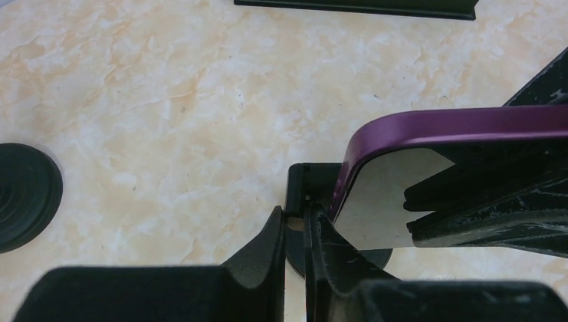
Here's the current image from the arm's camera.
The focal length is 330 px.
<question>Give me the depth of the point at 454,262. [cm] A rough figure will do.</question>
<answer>32cm</answer>
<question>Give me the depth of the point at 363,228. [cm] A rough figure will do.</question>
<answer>14cm</answer>
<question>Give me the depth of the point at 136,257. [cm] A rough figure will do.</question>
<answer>33cm</answer>
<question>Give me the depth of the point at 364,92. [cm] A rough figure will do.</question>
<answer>39cm</answer>
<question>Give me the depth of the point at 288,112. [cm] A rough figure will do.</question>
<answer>38cm</answer>
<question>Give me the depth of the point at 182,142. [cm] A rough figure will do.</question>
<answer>37cm</answer>
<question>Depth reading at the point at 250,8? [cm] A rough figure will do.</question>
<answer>43cm</answer>
